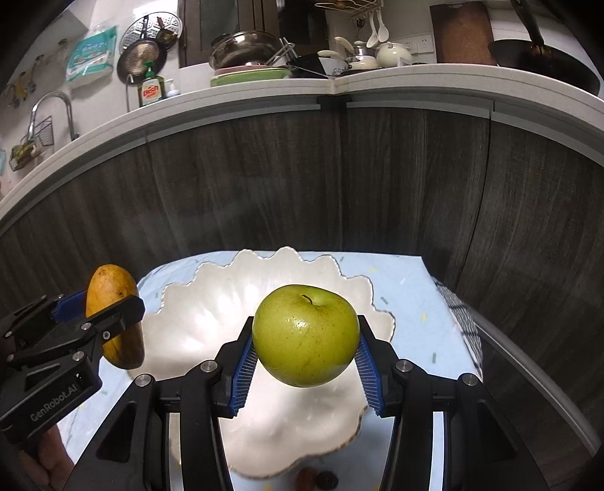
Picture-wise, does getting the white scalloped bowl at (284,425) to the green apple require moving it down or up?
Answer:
up
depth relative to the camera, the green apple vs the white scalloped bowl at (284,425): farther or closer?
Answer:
closer
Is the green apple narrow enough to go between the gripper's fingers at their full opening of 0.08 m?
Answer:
yes
